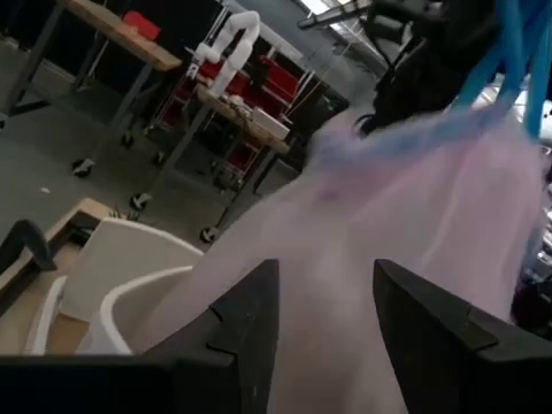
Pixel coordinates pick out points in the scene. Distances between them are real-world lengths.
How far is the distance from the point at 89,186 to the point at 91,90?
1.349 m

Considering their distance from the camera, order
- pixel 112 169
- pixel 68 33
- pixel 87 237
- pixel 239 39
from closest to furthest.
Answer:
pixel 87 237 < pixel 239 39 < pixel 112 169 < pixel 68 33

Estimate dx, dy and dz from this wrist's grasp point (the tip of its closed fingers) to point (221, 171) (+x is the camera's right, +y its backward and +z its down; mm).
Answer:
(-547, -3596, -365)

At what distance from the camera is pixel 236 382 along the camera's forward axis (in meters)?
0.058

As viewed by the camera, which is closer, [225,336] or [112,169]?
[225,336]

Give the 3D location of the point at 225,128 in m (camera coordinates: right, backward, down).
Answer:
(-0.476, -3.629, -0.759)

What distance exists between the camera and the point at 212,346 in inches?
2.34

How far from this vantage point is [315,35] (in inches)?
200.22

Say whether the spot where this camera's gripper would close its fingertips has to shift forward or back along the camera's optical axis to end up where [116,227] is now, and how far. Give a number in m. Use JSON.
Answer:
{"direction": "forward", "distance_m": 0.352}

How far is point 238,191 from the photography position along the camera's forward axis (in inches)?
135.20

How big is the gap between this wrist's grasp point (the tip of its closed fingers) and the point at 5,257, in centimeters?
63.1

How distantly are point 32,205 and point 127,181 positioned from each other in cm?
92.2

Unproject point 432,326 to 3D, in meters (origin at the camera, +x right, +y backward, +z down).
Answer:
(0.030, -0.068, 0.022)

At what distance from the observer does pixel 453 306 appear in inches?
2.84

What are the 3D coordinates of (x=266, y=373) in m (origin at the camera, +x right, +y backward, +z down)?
(-0.002, -0.083, 0.037)

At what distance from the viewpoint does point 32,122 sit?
283.5cm

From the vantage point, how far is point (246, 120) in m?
2.624

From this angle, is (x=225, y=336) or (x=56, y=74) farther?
(x=56, y=74)

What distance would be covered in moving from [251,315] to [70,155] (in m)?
3.098

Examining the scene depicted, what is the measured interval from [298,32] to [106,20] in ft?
10.713

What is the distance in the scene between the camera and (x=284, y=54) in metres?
4.662

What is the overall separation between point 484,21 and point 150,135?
3832mm

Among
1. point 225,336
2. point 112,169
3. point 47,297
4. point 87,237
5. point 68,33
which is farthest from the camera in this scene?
point 68,33

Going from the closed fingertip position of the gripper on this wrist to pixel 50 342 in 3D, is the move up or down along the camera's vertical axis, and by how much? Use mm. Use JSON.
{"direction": "down", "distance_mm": 150}

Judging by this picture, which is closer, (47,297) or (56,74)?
(47,297)

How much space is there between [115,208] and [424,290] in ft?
8.806

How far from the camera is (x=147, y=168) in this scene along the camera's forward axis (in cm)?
339.5
